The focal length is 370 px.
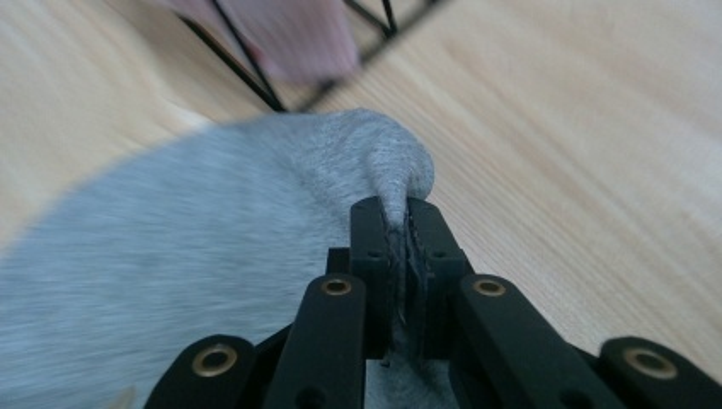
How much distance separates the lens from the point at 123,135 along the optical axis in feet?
0.53

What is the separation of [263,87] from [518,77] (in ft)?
0.37

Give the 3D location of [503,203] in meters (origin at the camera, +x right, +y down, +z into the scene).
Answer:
(0.056, 0.000, 0.144)

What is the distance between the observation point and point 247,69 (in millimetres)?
168

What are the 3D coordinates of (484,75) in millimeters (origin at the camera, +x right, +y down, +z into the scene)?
(55, -57, 163)

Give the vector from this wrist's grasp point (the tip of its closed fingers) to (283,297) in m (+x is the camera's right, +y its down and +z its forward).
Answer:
(-0.032, 0.022, 0.002)

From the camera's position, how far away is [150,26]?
0.587 feet

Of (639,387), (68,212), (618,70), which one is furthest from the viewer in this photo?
(618,70)

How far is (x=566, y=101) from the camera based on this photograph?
0.16 meters

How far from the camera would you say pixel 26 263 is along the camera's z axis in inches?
4.99

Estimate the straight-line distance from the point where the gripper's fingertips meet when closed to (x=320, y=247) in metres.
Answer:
0.03

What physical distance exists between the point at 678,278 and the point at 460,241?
0.259ft

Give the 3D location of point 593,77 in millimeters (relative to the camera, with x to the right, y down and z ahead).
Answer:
(102, -55, 160)

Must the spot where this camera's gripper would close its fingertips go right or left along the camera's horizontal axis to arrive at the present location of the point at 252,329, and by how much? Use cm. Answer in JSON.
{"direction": "left", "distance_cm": 4.1}

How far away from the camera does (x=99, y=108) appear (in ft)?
0.54

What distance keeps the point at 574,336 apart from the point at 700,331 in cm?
4.3

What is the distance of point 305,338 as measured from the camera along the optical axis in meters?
0.06

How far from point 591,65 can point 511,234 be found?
8.8 centimetres

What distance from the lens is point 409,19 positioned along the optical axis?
17.3 cm

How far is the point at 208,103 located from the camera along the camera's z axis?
0.16 metres

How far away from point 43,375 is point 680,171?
22.9 cm

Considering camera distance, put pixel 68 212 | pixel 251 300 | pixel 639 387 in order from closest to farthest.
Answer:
1. pixel 639 387
2. pixel 251 300
3. pixel 68 212

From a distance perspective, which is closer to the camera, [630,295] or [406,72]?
[630,295]

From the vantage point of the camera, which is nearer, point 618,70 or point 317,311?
point 317,311

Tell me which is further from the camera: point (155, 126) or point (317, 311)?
point (155, 126)

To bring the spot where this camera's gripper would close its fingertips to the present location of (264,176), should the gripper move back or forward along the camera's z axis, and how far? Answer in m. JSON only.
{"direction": "forward", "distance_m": 0.025}

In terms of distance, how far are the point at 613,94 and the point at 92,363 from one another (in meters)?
0.21
